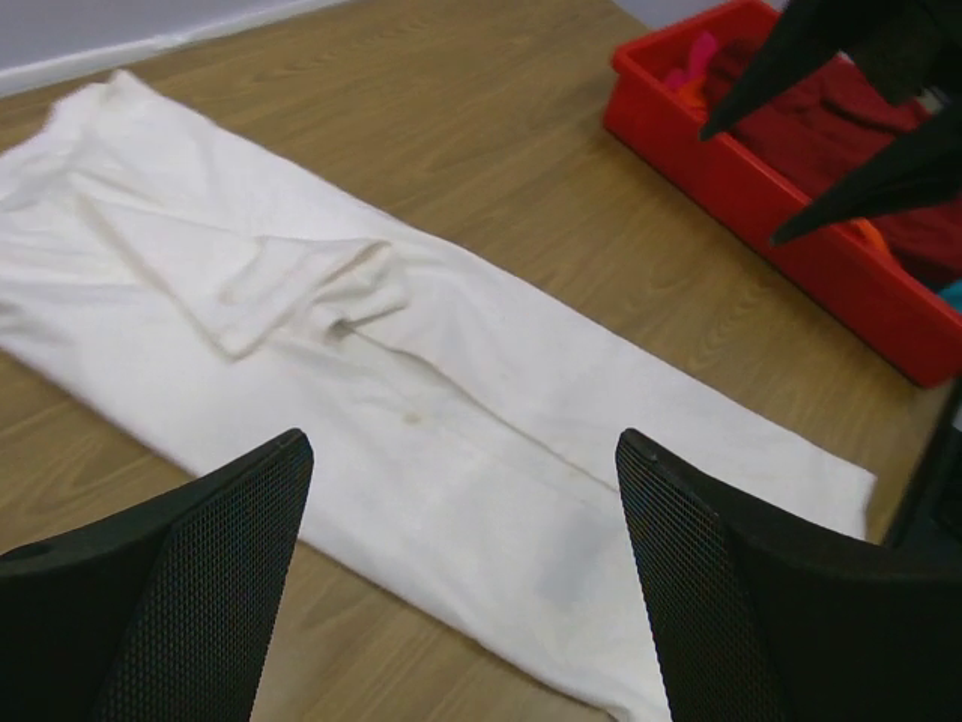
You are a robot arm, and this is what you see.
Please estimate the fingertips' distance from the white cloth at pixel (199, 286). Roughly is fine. 12 in away.
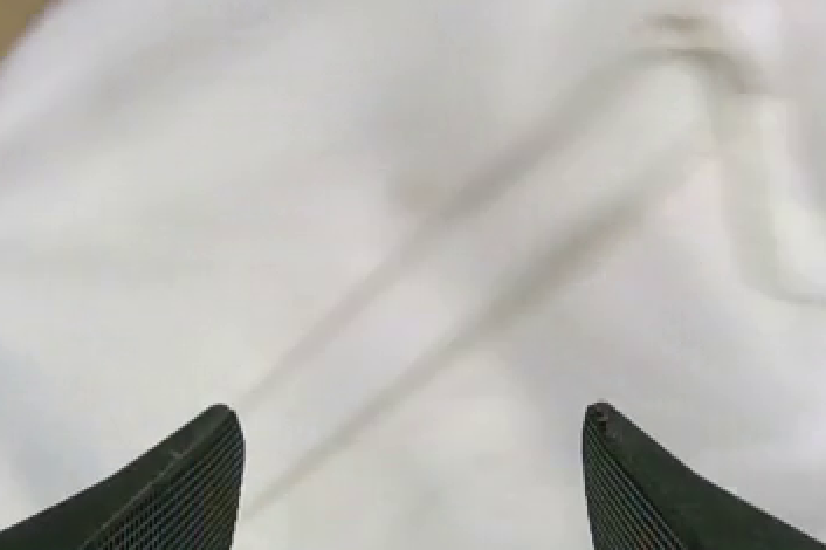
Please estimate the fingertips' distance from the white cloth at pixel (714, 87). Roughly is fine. 5 in away.
